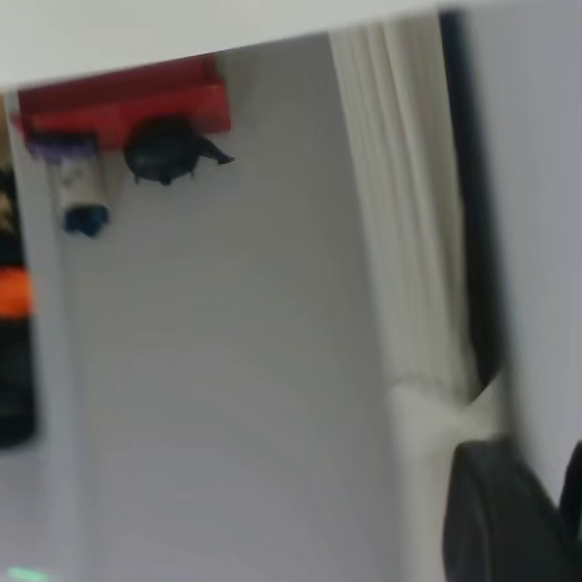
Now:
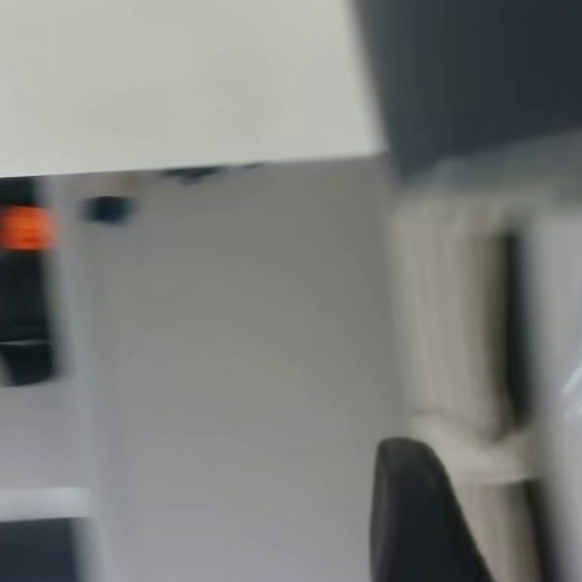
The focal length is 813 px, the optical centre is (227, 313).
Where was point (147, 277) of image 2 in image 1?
[124, 283]
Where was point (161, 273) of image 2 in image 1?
[139, 278]
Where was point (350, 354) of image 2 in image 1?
[332, 340]
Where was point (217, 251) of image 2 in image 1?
[192, 251]
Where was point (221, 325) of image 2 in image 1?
[202, 324]
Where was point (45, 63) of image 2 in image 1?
out of view
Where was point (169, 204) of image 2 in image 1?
[141, 209]
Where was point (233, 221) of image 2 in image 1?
[205, 220]
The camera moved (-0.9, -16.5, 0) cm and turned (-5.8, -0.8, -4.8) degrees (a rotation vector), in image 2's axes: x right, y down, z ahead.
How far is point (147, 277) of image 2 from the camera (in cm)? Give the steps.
In image 1: (124, 283)
Lens distortion: small
With the camera's turn undone = (124, 283) rotated by (5.8, 0.8, 4.8) degrees = (141, 192)
Disparity in y = 192 - 277 = -85 px
Pixels from centre = 192 - 313 = -121 px
Depth = (focal length * move down - pixels from centre * move ahead) / disparity = (813 * (-16.5) - (-121) * 0) / (-85) = (-13414.5 - 0) / (-85) = -13414.5 / (-85) = 157.8 cm
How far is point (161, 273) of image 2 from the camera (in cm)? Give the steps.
In image 1: (139, 278)
Lens distortion: small
With the camera's turn undone = (139, 278) rotated by (5.8, 0.8, 4.8) degrees = (156, 188)
Disparity in y = 188 - 273 = -85 px
Pixels from centre = 188 - 313 = -125 px
Depth = (focal length * move down - pixels from centre * move ahead) / disparity = (813 * (-16.5) - (-125) * 0) / (-85) = (-13414.5 - 0) / (-85) = -13414.5 / (-85) = 157.8 cm
